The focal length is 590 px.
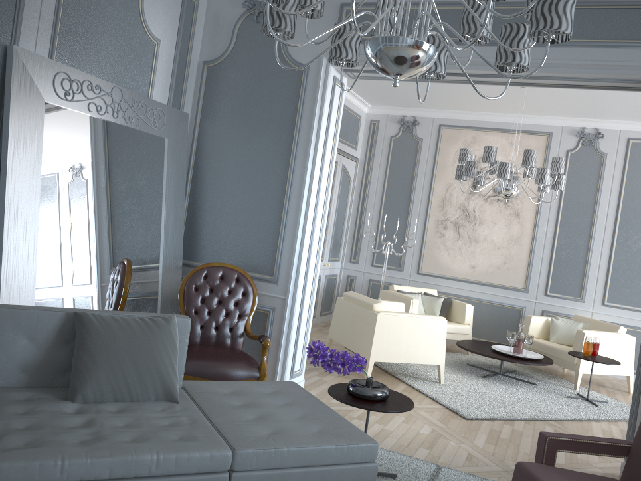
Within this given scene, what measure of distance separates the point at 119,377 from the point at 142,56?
2.15 m

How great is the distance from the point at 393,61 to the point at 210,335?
237cm

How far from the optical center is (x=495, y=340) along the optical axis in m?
6.82

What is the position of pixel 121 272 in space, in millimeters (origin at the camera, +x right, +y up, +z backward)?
(-1180, -191, -3490)

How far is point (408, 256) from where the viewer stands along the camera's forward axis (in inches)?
285

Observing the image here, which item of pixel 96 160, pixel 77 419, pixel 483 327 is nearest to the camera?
pixel 77 419

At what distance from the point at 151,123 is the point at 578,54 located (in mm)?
2525

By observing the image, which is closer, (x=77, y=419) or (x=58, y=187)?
(x=77, y=419)

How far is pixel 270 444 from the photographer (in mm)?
2097

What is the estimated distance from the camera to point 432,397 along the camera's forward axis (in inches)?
173

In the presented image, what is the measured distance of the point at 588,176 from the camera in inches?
256

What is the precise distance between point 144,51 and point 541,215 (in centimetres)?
479

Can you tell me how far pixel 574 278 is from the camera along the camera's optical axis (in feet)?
21.4

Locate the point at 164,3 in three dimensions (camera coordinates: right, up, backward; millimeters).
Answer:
(-992, 1505, -3728)

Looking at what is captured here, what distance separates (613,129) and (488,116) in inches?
52.8

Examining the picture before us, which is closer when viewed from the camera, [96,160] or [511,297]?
[96,160]

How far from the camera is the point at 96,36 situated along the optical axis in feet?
10.7

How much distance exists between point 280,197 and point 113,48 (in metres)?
1.34

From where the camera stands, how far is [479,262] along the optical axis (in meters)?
6.92

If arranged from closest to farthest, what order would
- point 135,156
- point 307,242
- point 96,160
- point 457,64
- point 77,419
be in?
1. point 457,64
2. point 77,419
3. point 96,160
4. point 135,156
5. point 307,242

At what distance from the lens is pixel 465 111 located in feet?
22.8

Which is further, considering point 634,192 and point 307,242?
point 634,192

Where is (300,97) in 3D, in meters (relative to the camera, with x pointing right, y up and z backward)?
(-0.13, 0.93, -3.82)
